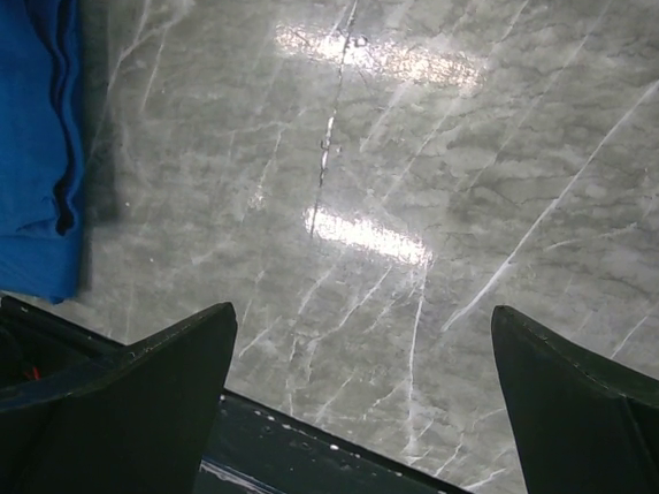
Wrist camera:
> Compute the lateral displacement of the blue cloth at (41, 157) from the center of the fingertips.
left by 22.9 centimeters
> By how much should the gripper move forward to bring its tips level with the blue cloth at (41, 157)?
~17.1 centimeters
